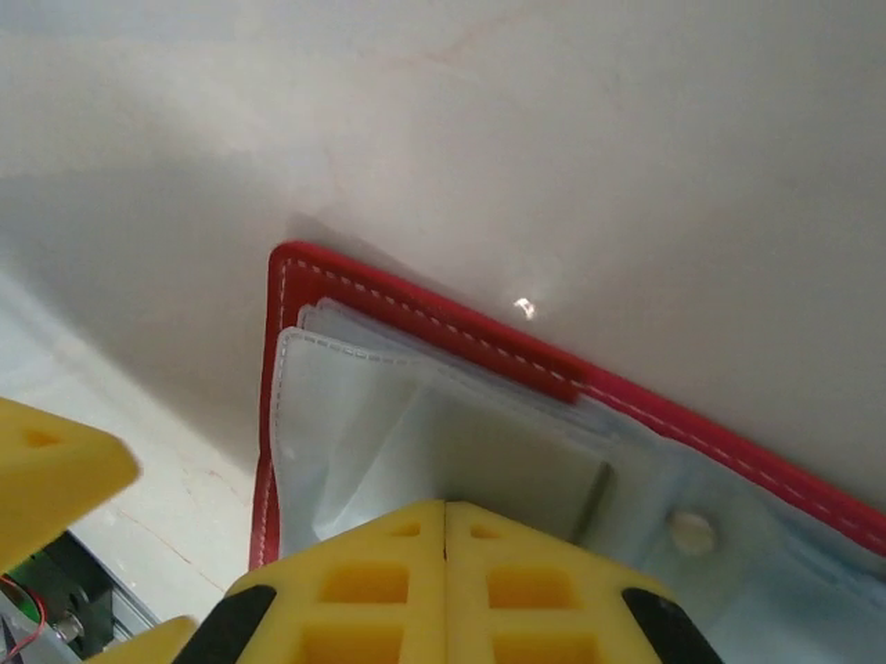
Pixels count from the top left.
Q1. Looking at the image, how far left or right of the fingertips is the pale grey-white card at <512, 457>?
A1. Laterally, the pale grey-white card at <512, 457> lies away from the gripper tips by 10 millimetres to the right.

